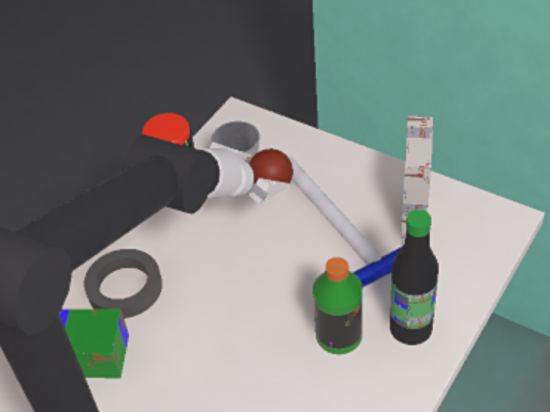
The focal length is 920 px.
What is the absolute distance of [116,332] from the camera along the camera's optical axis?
48.85 inches

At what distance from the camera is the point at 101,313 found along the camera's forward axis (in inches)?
49.68

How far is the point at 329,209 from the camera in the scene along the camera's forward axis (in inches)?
55.68

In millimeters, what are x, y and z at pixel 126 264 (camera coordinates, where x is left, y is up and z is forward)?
(224, -89, 1390)

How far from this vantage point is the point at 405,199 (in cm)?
131.5

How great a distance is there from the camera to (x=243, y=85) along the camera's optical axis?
2790 millimetres

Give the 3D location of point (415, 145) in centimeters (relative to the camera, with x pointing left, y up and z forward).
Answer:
(-19.7, 8.4, 129.0)

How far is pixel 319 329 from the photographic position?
124.6cm

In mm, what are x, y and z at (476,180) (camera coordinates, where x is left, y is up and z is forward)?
(-416, 54, 1901)

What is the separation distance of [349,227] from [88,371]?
43.6 cm

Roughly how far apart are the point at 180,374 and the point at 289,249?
0.263 meters

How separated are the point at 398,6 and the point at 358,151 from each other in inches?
13.46

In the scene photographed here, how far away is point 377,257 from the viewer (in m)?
1.344

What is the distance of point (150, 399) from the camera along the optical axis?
1239 mm

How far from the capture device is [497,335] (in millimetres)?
2128
